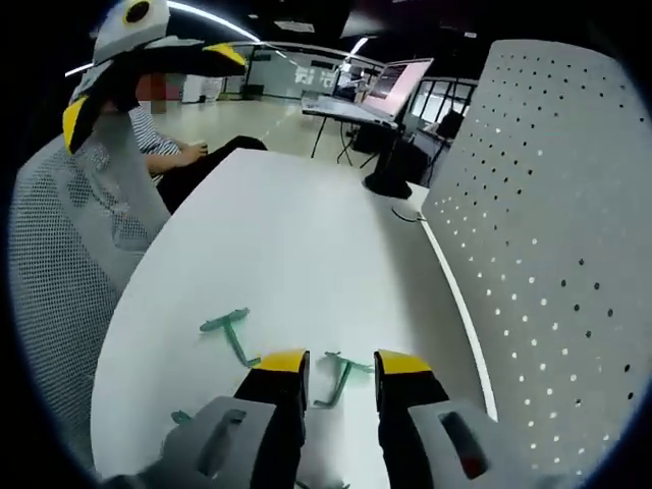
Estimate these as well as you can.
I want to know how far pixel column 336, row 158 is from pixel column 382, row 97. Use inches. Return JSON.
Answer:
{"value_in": 88.7}
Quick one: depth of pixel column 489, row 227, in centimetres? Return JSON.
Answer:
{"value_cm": 20.4}
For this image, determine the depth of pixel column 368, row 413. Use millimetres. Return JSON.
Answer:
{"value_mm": 128}
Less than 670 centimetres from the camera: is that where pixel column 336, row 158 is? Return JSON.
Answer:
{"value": true}
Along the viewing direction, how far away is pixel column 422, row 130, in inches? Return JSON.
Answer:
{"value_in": 90.9}
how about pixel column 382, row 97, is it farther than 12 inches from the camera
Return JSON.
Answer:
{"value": true}
